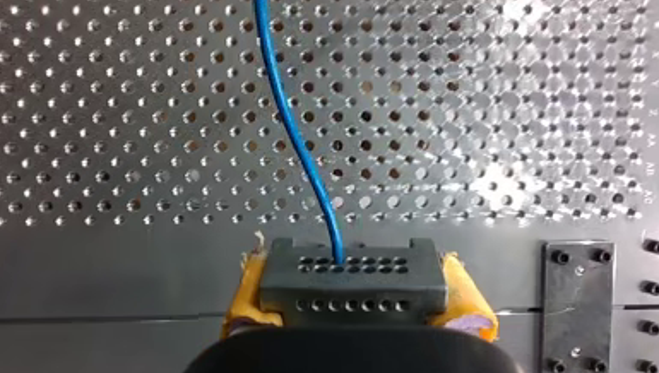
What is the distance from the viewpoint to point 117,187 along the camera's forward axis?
36.0 cm

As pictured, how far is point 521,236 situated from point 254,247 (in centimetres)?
19.0

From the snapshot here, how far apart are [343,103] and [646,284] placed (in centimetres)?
25.6

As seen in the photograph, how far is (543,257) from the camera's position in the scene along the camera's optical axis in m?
0.364

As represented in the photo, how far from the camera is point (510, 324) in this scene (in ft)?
1.211

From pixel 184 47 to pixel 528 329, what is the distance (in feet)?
1.025

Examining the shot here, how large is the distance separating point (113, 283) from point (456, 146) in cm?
25.7

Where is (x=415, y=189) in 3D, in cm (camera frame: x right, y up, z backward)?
(6.0, -0.2, -36.1)

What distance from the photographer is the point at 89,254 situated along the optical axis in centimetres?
36.2

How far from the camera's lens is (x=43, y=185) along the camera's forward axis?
35.8 cm

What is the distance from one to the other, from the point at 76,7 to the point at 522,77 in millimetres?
303

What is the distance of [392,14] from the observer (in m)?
0.352

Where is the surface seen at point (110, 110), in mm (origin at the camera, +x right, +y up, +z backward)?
(-147, 51, -355)

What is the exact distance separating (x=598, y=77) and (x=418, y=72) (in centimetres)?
12.6

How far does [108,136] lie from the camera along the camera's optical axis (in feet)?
1.168

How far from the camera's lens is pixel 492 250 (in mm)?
365

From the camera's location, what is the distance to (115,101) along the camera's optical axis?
0.357m

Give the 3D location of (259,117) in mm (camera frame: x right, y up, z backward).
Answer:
(-48, 47, -356)
